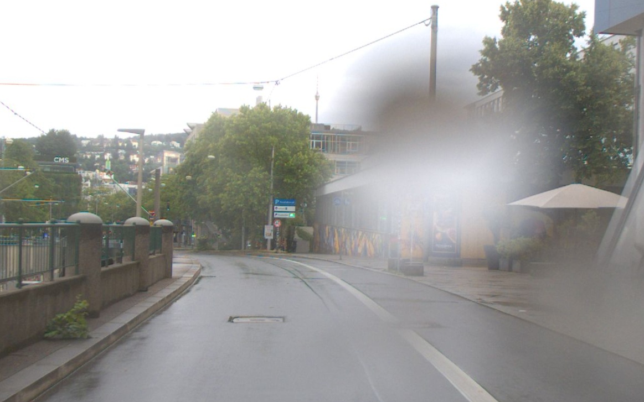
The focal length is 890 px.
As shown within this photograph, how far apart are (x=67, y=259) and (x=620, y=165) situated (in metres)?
31.3

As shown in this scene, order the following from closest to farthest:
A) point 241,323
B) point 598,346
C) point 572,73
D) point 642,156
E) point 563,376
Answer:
point 563,376 < point 598,346 < point 241,323 < point 642,156 < point 572,73

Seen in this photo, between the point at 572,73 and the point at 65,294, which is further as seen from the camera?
the point at 572,73

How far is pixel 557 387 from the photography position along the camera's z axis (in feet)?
26.6

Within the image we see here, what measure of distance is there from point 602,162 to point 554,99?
325 cm

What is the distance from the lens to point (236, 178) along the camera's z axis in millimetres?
79162

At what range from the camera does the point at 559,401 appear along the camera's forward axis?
757 centimetres

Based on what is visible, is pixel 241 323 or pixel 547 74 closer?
pixel 241 323

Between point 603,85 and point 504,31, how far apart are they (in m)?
5.94

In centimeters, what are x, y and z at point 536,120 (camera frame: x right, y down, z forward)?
(923, -330, 3847)

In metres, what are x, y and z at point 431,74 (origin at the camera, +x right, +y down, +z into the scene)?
(5.02, -5.54, 41.14)

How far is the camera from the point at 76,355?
9.29 meters

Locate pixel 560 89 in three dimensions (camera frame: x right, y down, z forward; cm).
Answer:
(1012, -451, 3796)

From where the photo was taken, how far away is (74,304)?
11.7m

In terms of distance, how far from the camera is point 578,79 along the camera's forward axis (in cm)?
3690

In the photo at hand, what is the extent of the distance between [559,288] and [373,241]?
29.4 meters

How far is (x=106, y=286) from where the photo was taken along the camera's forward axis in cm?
1379

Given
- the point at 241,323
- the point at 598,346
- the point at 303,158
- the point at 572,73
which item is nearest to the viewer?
the point at 598,346

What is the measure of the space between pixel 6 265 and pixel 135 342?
268cm

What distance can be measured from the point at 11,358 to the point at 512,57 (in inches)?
1264

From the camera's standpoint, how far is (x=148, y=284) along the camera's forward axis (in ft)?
58.0

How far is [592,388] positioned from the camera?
8.04 meters

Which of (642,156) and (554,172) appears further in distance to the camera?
(554,172)
